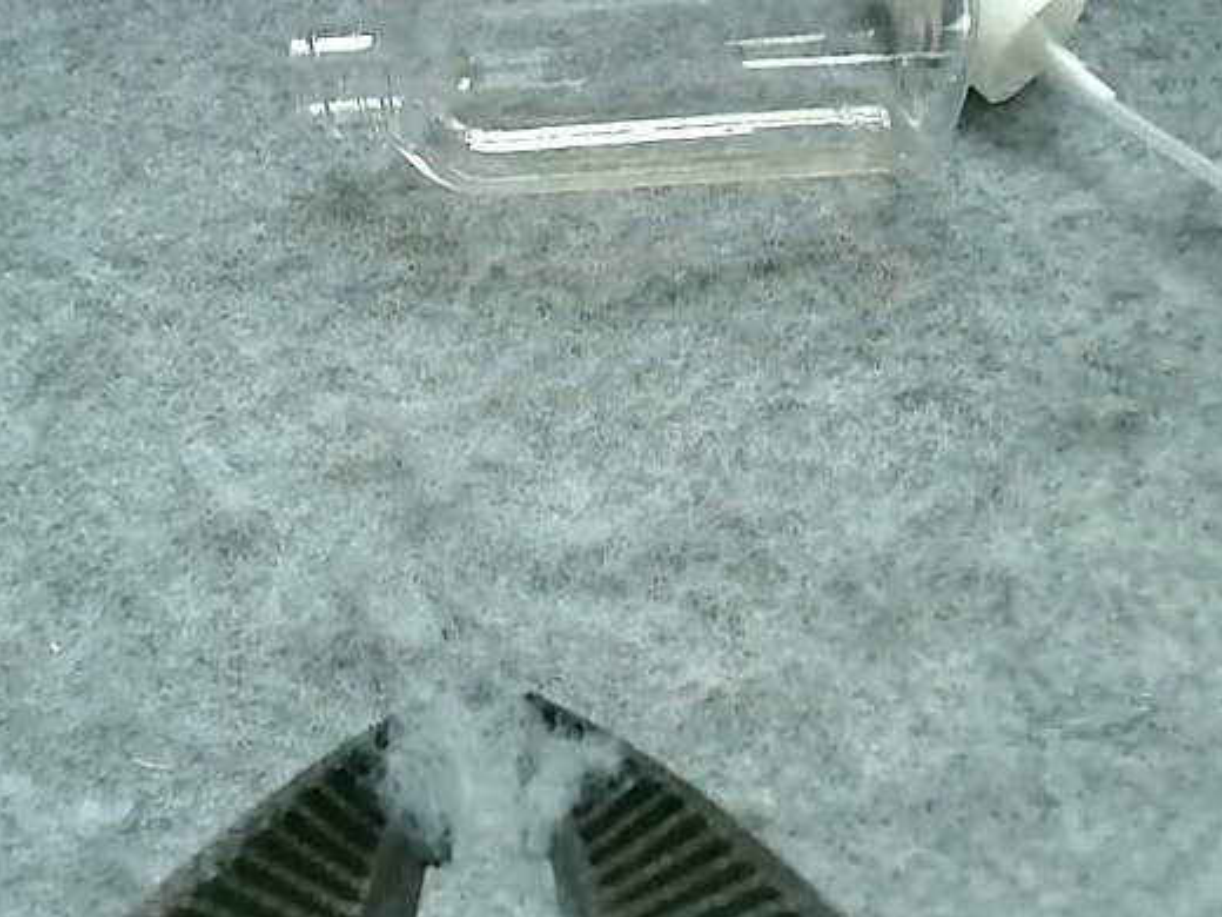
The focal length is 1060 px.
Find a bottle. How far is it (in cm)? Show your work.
Pixel: (504, 95)
Opposite edges: (299, 96), (964, 96)
Span in the image = 964 - 299 = 665 px
True span ≈ 13.0 cm
Distance from the camera = focal length * true span / span in the image = 1060 * 13.0 / 665 = 20.7 cm
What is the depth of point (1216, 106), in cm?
20.2
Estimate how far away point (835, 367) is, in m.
0.19
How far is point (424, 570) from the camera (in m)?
0.18
